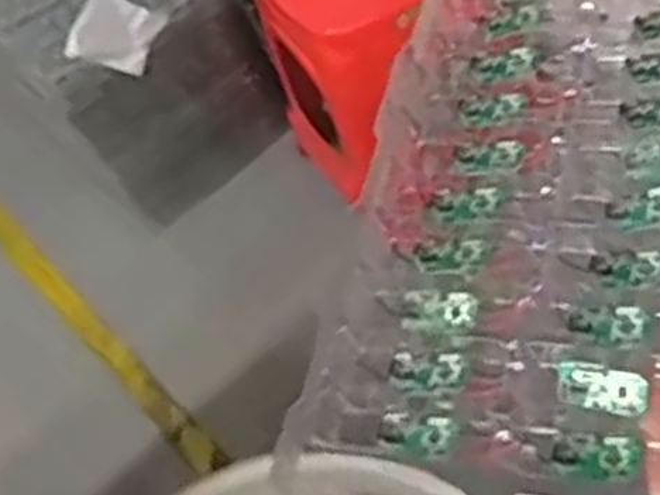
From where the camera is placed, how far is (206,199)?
6.029ft

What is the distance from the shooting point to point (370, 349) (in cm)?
45.8

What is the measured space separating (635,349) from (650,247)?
4.6 centimetres

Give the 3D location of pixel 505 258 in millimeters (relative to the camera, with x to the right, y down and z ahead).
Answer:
(79, 6, 441)

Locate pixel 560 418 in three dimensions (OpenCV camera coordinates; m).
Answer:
(0.094, 0.071, 0.402)

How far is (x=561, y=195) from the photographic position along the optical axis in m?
0.44

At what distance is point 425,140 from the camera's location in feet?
1.59

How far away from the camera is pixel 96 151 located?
5.714 feet

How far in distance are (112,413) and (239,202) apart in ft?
1.33

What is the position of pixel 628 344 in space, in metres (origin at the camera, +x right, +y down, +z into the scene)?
(0.125, 0.042, 0.405)

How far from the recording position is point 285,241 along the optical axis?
1866mm

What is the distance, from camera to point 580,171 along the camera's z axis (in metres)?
0.45

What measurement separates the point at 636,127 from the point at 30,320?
54.57 inches

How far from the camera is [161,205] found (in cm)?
180.7

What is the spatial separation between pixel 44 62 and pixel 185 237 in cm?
37.3

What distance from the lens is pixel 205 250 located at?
1830 mm
